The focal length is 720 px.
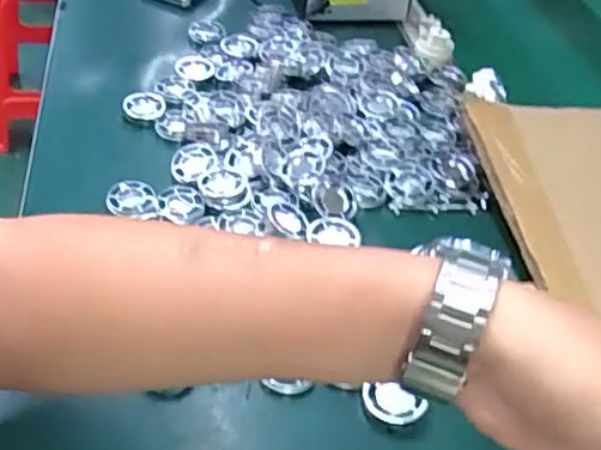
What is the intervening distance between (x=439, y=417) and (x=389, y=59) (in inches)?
16.32

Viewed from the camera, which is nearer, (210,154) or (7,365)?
(7,365)

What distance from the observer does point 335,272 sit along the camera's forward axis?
0.976 feet

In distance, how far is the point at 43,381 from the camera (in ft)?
1.125

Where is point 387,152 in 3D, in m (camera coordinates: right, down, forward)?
(0.075, -0.064, 0.648)

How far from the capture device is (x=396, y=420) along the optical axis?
0.456m

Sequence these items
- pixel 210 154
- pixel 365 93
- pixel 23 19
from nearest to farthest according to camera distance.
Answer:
pixel 210 154
pixel 365 93
pixel 23 19

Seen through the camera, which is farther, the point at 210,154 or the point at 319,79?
the point at 319,79

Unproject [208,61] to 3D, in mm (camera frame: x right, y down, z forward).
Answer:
(-94, -168, 730)

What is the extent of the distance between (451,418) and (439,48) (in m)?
0.484

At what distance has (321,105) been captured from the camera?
0.676 meters

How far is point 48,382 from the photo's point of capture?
342 millimetres

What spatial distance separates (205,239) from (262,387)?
172 millimetres

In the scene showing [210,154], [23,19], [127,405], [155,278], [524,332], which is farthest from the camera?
[23,19]

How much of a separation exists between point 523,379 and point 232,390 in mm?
232

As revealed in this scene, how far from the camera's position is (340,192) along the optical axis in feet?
1.952

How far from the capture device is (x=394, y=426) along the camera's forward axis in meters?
0.455

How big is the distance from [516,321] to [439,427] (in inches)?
8.09

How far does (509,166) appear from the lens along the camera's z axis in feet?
1.999

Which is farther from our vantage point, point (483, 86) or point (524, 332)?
point (483, 86)

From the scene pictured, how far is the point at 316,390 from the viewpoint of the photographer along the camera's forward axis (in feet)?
1.544

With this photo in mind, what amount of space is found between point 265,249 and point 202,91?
0.413 m

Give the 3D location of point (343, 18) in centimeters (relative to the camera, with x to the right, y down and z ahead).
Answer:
(4.8, -24.2, 85.4)
